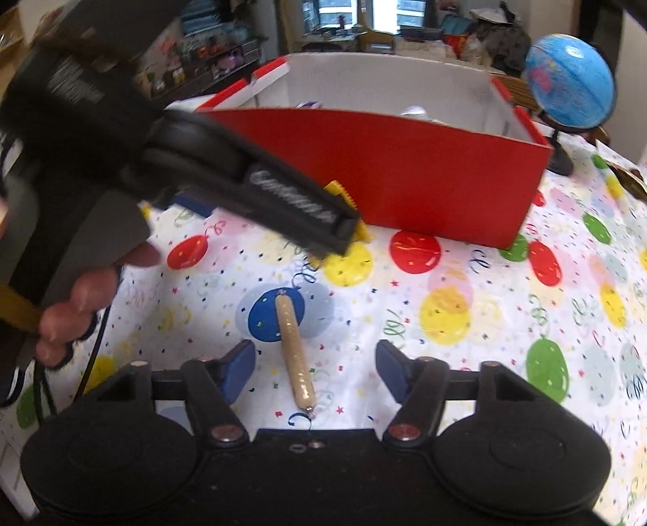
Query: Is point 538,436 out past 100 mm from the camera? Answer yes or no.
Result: no
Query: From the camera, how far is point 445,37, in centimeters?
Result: 177.4 cm
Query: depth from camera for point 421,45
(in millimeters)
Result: 1742 mm
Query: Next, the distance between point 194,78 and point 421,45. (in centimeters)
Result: 220.4 cm
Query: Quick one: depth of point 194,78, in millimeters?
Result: 2427 mm
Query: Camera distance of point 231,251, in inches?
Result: 9.9 in
